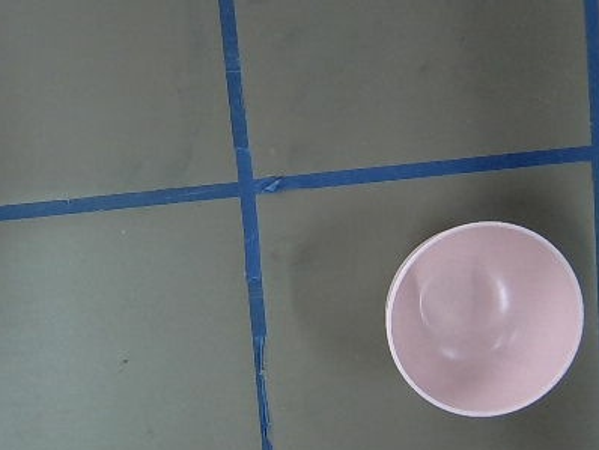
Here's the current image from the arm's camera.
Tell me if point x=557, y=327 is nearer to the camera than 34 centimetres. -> No.
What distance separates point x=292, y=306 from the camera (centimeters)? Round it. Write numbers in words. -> Forty-seven centimetres.
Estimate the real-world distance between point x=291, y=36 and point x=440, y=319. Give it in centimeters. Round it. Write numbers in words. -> Twenty-one centimetres.
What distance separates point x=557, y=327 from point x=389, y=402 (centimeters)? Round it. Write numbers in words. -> Twelve centimetres.
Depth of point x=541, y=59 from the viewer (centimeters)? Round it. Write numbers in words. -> Forty-seven centimetres.
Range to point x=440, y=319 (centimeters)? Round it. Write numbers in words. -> Forty-eight centimetres.
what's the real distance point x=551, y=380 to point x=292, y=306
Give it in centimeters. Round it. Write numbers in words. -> Seventeen centimetres.
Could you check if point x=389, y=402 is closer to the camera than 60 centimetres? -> Yes.
